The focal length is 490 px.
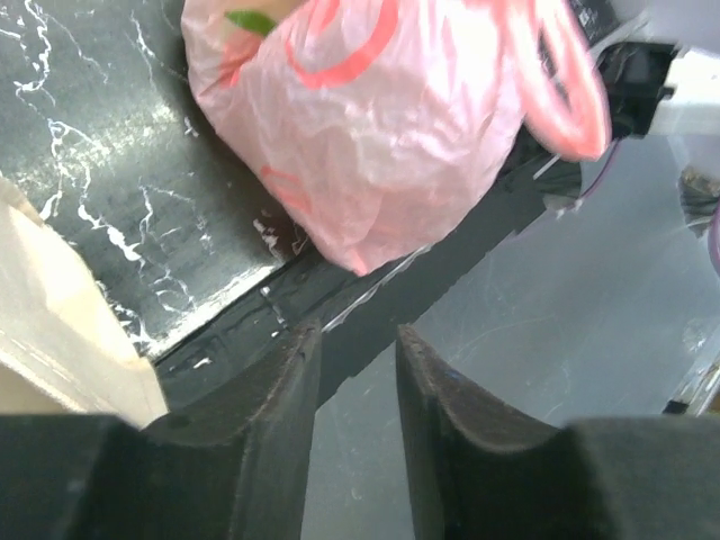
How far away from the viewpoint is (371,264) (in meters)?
0.362

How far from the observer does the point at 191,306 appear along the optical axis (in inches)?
14.92

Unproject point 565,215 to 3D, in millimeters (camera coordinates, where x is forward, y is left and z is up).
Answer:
(608, -258, 68)

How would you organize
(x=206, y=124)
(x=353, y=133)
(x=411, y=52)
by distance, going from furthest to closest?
(x=206, y=124) → (x=353, y=133) → (x=411, y=52)

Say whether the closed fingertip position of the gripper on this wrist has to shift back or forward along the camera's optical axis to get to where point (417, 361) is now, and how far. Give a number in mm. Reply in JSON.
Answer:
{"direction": "back", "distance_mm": 42}

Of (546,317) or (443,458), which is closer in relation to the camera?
(443,458)

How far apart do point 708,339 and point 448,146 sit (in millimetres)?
747

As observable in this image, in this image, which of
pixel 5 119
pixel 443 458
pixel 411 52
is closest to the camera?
pixel 443 458

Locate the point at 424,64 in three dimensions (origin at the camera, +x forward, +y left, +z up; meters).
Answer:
(0.244, -0.032, 0.103)

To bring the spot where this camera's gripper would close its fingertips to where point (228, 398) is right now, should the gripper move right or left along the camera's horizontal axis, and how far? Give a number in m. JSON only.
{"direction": "left", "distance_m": 0.022}

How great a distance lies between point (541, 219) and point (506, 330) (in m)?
0.143

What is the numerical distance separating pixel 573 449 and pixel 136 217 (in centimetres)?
37.7

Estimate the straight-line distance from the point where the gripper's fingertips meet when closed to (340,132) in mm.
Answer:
156

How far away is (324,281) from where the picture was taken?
0.438 meters

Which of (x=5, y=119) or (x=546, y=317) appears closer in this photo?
(x=5, y=119)

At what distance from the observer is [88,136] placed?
0.343 meters

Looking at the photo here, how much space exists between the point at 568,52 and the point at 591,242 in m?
0.418

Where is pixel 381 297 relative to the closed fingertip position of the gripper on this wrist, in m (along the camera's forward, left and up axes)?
(0.317, -0.023, -0.007)

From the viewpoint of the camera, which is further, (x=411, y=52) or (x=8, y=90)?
(x=8, y=90)

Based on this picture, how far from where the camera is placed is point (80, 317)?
0.307 m

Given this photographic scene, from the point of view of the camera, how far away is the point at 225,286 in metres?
0.393

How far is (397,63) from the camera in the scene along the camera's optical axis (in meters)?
0.246

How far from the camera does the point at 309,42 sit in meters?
0.262

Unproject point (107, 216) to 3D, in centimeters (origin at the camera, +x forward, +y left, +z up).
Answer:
(34.9, 18.2, 3.8)

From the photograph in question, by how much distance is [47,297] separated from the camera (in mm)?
280

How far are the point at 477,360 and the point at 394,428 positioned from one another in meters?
0.123

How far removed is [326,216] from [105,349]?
177 mm
